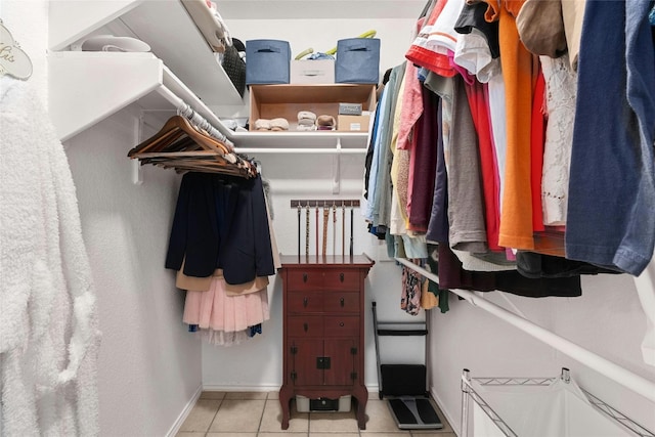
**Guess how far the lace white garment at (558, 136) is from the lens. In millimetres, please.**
Close to 963 millimetres.

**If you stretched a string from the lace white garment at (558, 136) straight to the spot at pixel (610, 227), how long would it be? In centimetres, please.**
Roughly 27.1 centimetres.

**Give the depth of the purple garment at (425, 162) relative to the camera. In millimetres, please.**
Estimated at 1429 millimetres.

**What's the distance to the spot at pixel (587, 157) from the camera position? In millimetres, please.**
Maybe 828 millimetres.

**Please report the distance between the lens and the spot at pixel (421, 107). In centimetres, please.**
Close to 141.7 centimetres.

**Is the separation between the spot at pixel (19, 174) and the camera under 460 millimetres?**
no

